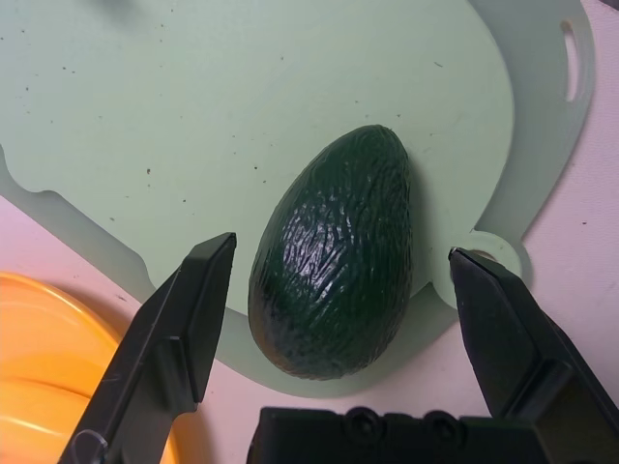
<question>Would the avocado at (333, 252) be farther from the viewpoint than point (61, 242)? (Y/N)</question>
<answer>N.</answer>
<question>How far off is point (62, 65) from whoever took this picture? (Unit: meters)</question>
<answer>About 0.203 meters.</answer>
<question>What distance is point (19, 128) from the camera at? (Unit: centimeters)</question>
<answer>About 21.7 centimeters.</answer>
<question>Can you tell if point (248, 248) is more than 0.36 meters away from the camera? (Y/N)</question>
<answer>N.</answer>
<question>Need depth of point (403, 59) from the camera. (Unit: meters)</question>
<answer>About 0.157 meters.</answer>
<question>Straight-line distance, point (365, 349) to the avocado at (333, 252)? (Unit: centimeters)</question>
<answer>About 3.7 centimeters.</answer>
